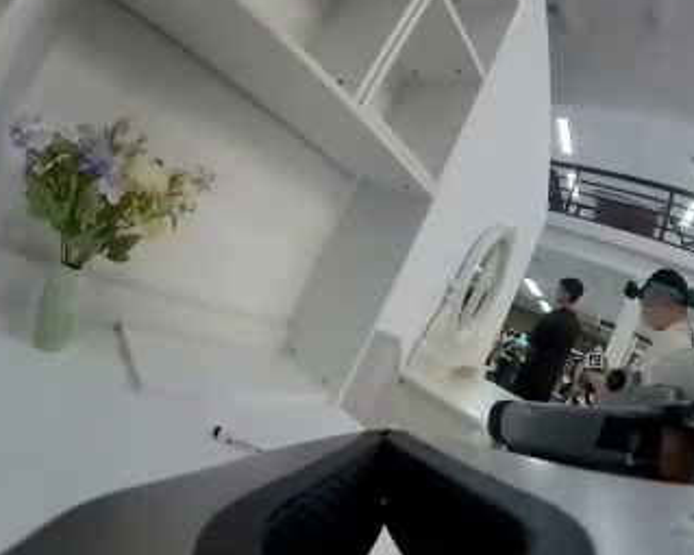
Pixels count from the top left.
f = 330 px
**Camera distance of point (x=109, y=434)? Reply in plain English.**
About 0.318 m from the camera.

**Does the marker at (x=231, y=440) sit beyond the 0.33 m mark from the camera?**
yes

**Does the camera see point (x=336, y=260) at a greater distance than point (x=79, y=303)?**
yes

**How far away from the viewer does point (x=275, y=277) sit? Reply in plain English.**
Roughly 0.769 m from the viewpoint.

